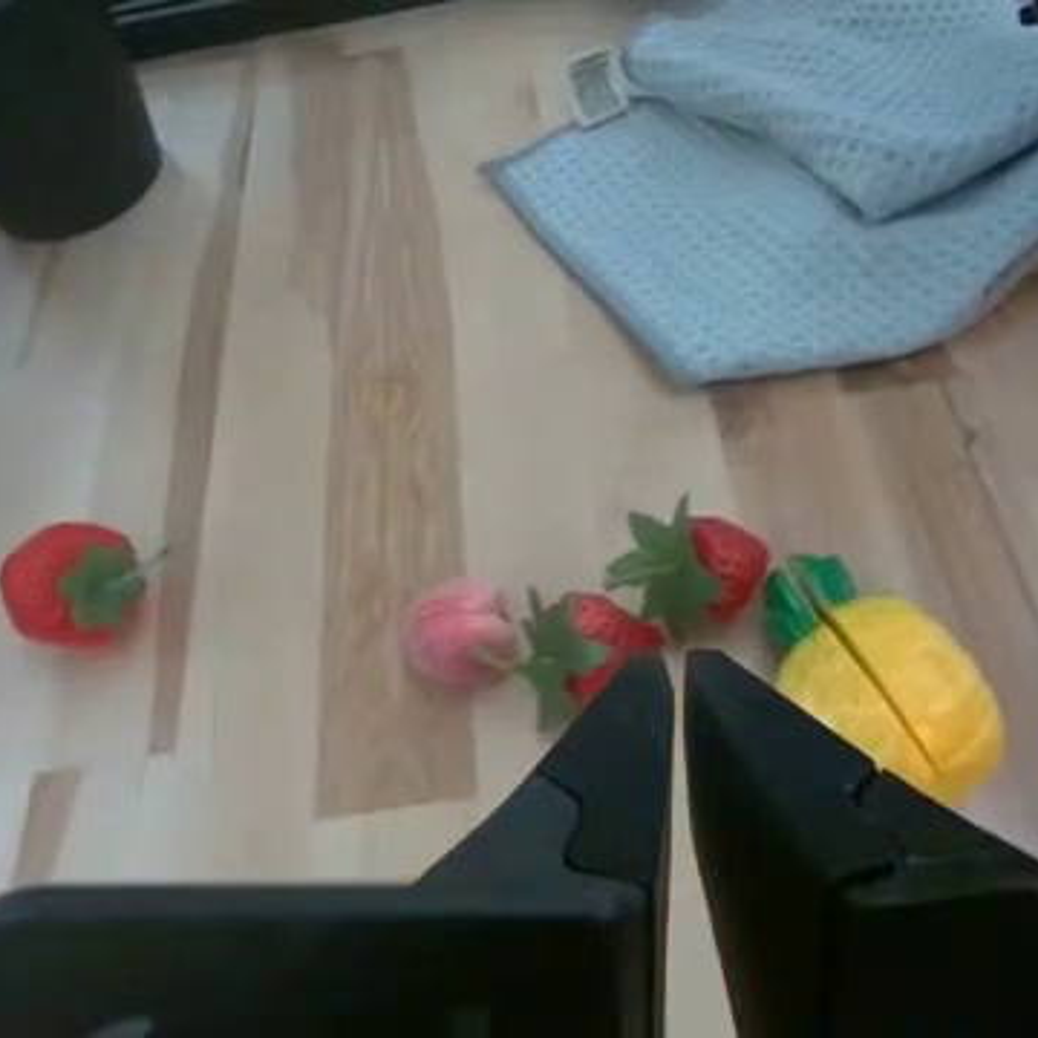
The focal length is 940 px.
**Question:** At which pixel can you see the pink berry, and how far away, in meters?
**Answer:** (x=454, y=632), 0.259 metres

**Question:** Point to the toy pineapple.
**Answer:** (x=895, y=687)

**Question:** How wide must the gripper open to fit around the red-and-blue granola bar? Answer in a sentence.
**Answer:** I can't find the red-and-blue granola bar in this picture.

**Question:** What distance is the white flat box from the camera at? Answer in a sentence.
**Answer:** I'd need a view that shows the white flat box, and this one doesn't.

